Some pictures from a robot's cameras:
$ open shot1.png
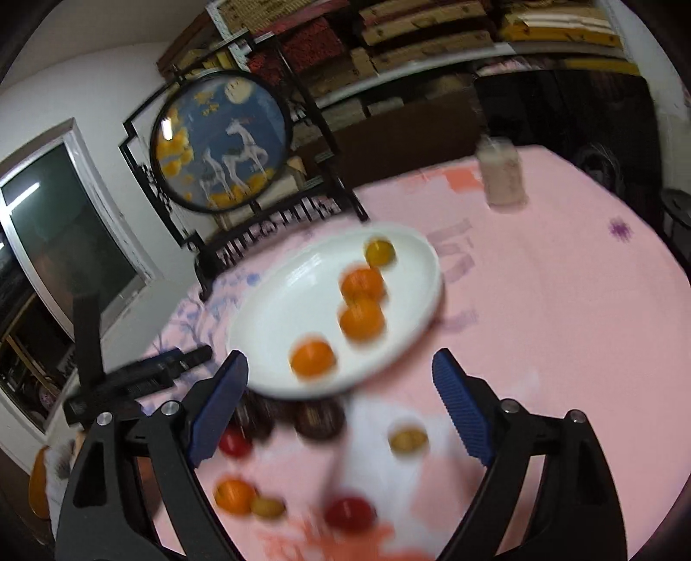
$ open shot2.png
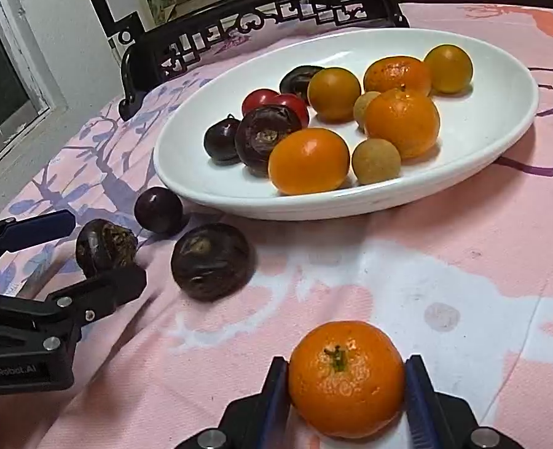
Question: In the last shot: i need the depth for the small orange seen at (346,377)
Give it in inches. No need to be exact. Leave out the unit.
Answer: 4

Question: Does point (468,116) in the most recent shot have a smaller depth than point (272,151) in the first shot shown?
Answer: yes

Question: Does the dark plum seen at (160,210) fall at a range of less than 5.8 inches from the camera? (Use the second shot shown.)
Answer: no

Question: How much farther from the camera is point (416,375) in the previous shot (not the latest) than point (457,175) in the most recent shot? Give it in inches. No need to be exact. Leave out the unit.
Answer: 2

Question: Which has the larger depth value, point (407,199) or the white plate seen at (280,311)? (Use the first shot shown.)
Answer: point (407,199)

